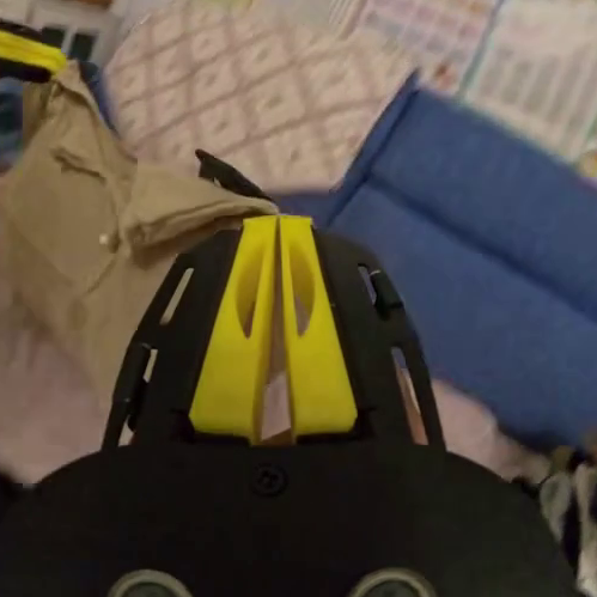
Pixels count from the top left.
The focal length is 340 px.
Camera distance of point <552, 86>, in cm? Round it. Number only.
85
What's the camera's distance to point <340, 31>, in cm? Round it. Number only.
107
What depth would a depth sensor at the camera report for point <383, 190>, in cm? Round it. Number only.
88
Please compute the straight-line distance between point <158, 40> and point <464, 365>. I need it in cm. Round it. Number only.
152
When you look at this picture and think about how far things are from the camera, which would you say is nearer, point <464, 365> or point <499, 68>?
point <464, 365>
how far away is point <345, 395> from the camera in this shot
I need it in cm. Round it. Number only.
7
